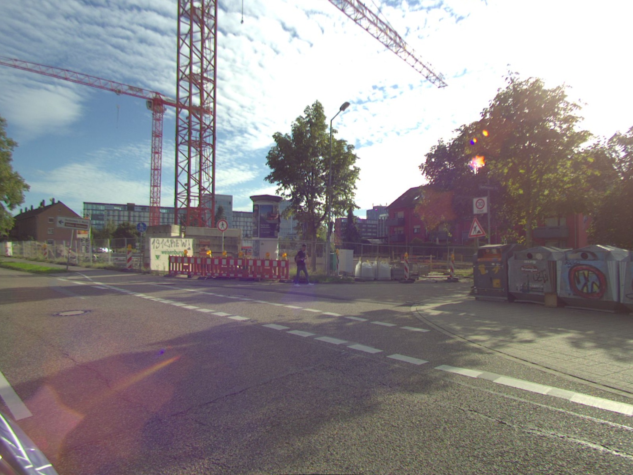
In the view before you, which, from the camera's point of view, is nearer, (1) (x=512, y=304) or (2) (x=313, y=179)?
(1) (x=512, y=304)

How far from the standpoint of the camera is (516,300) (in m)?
11.9

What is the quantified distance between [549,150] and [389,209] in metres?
62.6

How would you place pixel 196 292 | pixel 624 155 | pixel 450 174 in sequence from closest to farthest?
1. pixel 196 292
2. pixel 624 155
3. pixel 450 174

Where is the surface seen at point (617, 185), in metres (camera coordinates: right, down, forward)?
(13.94, -2.34, 18.00)

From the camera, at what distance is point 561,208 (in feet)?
42.8

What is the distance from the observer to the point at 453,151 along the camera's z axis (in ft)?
84.8

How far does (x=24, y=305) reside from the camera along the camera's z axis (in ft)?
30.8

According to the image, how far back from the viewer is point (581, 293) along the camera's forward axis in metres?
10.0

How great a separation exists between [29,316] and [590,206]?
1572 centimetres

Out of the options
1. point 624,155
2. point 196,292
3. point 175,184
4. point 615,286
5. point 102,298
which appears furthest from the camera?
point 175,184

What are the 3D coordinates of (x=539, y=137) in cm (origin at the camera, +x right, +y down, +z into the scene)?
(693, -302, 1215)

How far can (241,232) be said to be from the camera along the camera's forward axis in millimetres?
28602

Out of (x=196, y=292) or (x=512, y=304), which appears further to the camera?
(x=196, y=292)

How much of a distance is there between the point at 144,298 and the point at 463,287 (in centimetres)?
1372

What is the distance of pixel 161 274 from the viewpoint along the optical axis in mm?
21305

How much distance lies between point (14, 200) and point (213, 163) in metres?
35.3

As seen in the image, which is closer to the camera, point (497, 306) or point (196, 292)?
point (497, 306)

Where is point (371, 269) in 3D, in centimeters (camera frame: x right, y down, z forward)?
(309, 173, 2209)

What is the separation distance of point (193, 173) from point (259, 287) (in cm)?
1496

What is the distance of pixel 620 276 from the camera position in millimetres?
9285

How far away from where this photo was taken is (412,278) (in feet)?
74.8

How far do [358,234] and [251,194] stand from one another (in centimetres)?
4061
